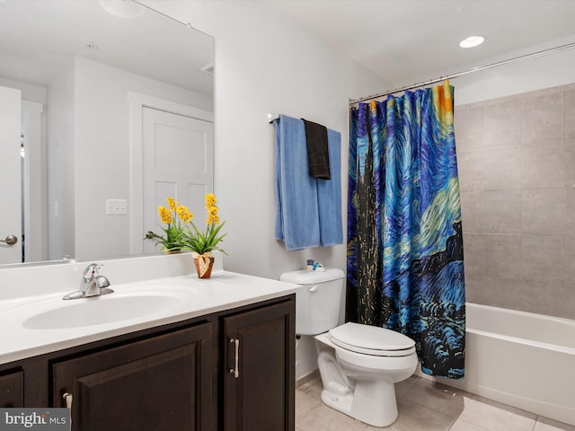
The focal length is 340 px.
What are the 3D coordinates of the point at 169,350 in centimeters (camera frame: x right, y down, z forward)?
(-34, 39, 97)

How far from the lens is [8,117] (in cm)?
118

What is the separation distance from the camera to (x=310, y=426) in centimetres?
182

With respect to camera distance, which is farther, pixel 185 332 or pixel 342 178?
pixel 342 178

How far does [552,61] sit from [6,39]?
3.15 metres

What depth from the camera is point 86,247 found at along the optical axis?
1.34 metres

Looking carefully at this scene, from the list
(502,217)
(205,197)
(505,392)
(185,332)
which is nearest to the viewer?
(185,332)

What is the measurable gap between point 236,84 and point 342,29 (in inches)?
35.6

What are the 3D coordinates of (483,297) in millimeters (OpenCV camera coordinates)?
(1572, 658, 2711)

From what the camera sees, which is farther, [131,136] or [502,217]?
[502,217]

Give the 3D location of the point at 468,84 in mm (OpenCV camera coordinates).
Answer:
(1474, -1064, 2756)

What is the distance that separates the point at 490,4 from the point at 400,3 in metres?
0.52

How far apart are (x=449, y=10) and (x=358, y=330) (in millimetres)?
1975

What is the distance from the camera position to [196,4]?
166 centimetres

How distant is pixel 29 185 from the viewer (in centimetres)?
122

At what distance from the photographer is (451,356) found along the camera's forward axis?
2080mm

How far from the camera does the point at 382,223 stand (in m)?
2.39

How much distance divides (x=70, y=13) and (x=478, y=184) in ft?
9.34

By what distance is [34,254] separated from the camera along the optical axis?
123cm

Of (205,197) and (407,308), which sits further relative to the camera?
(407,308)

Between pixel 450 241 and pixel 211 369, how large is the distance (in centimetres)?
162

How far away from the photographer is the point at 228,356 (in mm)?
1122

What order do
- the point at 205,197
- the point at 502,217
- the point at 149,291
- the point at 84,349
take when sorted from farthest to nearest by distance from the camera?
the point at 502,217 > the point at 205,197 > the point at 149,291 > the point at 84,349
